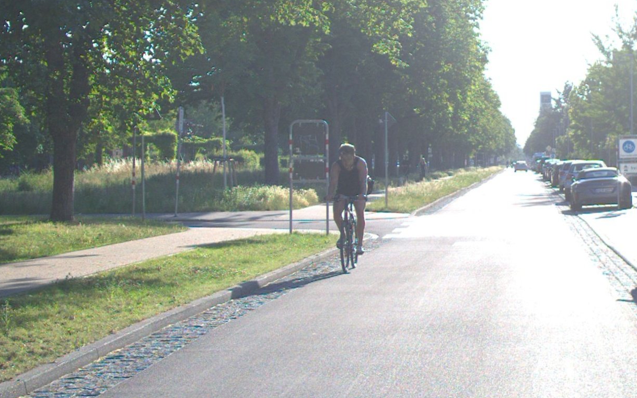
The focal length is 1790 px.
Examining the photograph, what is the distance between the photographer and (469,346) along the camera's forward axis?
13.8m

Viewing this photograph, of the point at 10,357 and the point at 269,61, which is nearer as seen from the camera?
the point at 10,357

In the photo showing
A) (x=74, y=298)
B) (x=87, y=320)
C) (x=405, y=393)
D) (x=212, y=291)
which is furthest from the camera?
(x=212, y=291)

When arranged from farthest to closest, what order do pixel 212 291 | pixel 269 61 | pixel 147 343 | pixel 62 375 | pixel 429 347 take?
pixel 269 61 > pixel 212 291 > pixel 147 343 > pixel 429 347 > pixel 62 375

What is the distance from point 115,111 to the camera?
35692 mm

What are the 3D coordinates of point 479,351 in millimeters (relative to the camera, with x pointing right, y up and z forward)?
(1200, -1129, 13266)

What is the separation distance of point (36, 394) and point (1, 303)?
5.45 meters

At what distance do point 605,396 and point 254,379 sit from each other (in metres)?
2.42

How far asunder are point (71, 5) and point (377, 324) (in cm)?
1051

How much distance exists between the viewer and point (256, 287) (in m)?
21.0

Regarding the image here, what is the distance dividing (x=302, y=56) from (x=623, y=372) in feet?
173

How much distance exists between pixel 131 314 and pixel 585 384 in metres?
5.97

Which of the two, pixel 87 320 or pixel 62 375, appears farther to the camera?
pixel 87 320

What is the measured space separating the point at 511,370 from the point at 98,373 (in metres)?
2.93

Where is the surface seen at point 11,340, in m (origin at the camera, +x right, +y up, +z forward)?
(-2.40, -1.10, 14.13)

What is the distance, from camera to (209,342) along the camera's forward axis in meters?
14.4

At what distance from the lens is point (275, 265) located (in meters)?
24.4

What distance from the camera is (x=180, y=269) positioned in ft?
74.2

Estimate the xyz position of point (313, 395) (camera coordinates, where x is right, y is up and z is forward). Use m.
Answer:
(-0.03, -1.21, 11.12)

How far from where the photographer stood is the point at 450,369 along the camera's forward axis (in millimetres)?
12301

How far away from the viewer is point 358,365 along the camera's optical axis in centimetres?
1264

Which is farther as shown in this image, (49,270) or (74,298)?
(49,270)

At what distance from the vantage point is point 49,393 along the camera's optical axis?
11.7m
